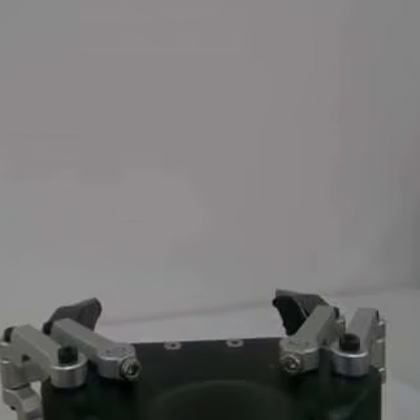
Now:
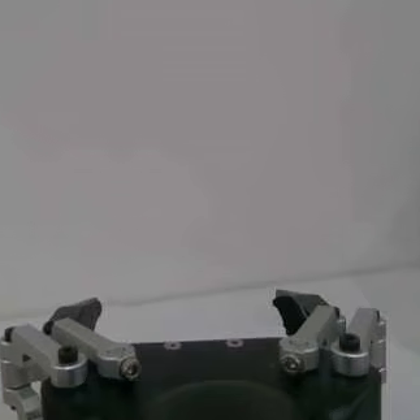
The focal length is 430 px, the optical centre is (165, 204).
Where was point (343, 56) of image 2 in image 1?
[334, 79]
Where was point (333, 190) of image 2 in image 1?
[323, 211]
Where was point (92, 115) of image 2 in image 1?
[82, 133]
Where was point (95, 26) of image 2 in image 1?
[86, 45]
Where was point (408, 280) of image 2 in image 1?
[399, 303]
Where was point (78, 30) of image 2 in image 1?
[68, 49]
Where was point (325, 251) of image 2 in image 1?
[315, 272]
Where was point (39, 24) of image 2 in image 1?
[29, 42]
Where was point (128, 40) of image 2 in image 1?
[118, 60]
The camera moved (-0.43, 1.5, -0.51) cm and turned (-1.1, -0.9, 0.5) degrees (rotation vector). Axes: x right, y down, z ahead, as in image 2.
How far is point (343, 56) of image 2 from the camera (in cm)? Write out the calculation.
Same point in image 1: (334, 79)
Lens distortion: small
Corrected for the turn = (334, 79) rotated by (1.1, 0.9, -0.5) degrees = (342, 68)
Shift in y = 68 - 56 = 12 px
Pixels from centre = 68 - 204 = -136 px
Depth = (focal length × move down - pixels from centre × move ahead) / shift = (430 × 1.5 - (-136) × (-0.51)) / 12 = (645 - 69.36) / 12 = 575.64 / 12 = 48.0 cm
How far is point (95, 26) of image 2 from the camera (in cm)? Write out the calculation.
Same point in image 1: (86, 45)
Lens distortion: small
Corrected for the turn = (86, 45) rotated by (1.1, 0.9, -0.5) degrees = (91, 37)
Shift in y = 37 - 26 = 11 px
Pixels from centre = 37 - 204 = -167 px
Depth = (focal length × move down - pixels from centre × move ahead) / shift = (430 × 1.5 - (-167) × (-0.51)) / 11 = (645 - 85.17) / 11 = 559.83 / 11 = 50.9 cm
